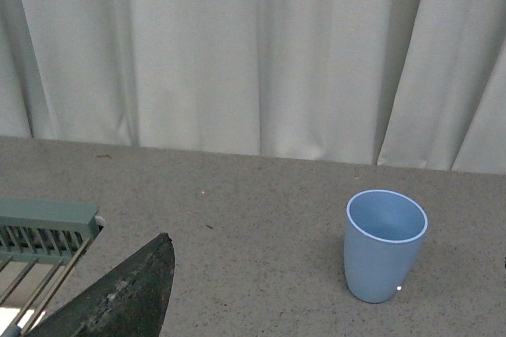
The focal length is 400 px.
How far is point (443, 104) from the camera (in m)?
0.599
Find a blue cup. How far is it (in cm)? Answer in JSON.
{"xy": [385, 245], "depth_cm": 35.7}
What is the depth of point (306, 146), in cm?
65.6
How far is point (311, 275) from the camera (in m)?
0.453
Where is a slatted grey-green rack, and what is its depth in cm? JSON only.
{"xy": [30, 225], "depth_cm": 47.8}
